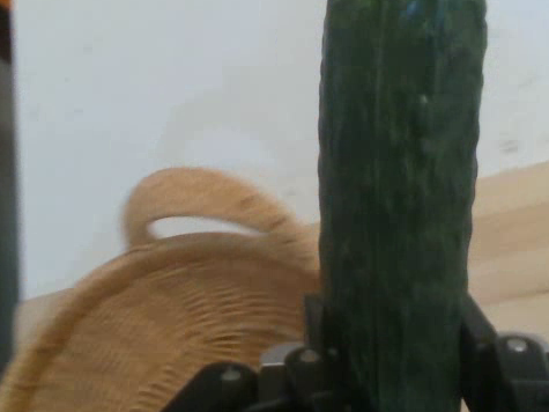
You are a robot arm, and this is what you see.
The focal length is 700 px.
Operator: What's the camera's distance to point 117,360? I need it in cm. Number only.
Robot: 43.3
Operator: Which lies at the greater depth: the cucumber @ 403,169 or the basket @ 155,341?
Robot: basket
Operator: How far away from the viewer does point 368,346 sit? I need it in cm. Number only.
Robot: 15.2
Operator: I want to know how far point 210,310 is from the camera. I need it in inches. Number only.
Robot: 17.0
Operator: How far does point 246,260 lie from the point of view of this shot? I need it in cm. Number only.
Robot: 39.0
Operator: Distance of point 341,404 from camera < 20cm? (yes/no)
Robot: Yes.
